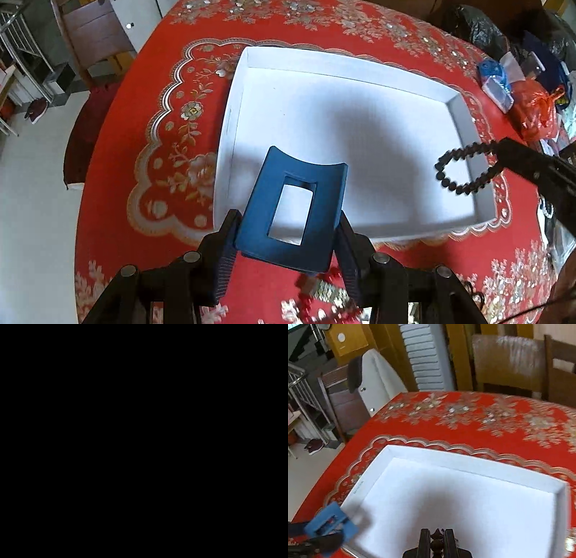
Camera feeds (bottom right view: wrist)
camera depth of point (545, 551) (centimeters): 17.6
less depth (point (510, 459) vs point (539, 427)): point (510, 459)
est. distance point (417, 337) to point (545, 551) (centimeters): 108.7
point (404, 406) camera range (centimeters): 56.2
